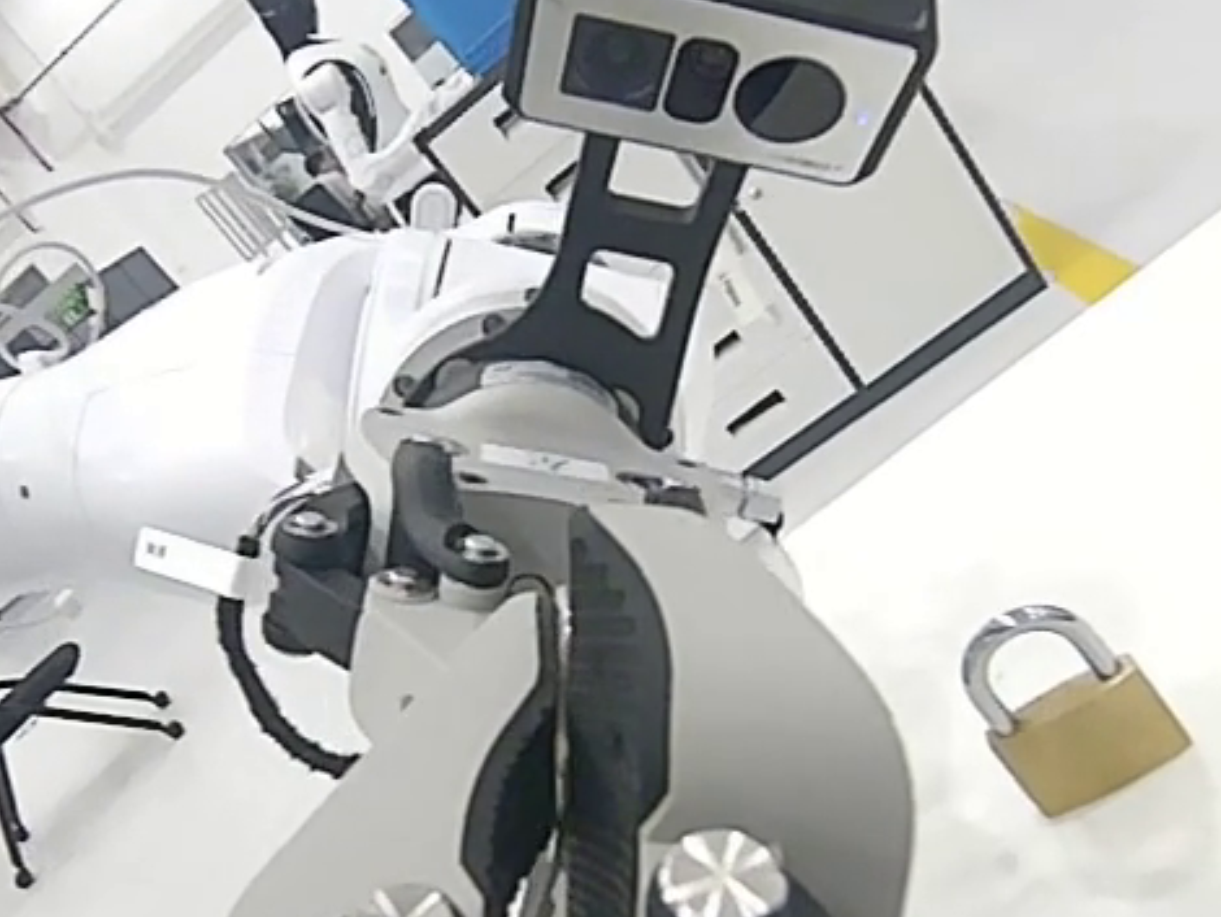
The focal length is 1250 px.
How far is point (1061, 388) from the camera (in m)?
0.506
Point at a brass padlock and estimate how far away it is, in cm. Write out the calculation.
Pixel: (1087, 736)
Endpoints: (999, 754), (1124, 658)
Size in pixels = √((1124 − 999)² + (754 − 658)²) = 158 px
Actual size ≈ 4.1 cm
Depth = focal length × actual size ÷ size in pixels = 1250 × 4.1 ÷ 158 = 32.4 cm
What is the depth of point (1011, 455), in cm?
49.7
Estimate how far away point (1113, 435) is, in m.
0.459
